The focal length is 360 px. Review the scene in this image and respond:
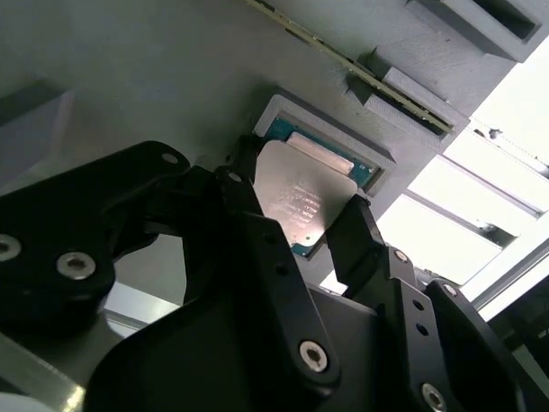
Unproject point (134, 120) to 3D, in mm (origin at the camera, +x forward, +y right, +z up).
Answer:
(144, -57, 35)

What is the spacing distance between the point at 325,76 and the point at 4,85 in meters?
0.125

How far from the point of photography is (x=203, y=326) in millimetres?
68

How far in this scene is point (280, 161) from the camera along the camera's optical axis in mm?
137

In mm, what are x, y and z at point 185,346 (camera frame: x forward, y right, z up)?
(62, -16, -25)

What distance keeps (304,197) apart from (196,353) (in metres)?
0.092

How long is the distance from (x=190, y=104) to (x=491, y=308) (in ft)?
0.673

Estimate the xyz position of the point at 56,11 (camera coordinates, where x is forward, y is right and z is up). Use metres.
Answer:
(0.123, -0.077, 0.069)

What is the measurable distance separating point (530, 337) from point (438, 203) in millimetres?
1276

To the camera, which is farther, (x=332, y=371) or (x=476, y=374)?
(x=476, y=374)

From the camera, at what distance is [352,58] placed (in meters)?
0.131

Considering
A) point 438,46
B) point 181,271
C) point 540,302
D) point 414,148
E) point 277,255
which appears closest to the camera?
point 277,255

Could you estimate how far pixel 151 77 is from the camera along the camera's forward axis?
13.5cm

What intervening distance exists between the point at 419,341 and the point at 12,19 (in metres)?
0.165

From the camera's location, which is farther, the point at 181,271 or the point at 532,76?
the point at 181,271

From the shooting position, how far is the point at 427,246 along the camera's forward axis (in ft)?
0.616

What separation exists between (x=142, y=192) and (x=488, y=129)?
0.145m

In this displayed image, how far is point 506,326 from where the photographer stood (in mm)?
1469

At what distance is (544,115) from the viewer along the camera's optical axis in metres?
0.151

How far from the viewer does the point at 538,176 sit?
16.6 centimetres

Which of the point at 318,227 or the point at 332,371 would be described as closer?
the point at 332,371

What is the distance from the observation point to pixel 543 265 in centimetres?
19.4

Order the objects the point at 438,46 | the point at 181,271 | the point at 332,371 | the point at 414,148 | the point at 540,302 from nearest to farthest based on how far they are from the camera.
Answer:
1. the point at 332,371
2. the point at 438,46
3. the point at 414,148
4. the point at 181,271
5. the point at 540,302
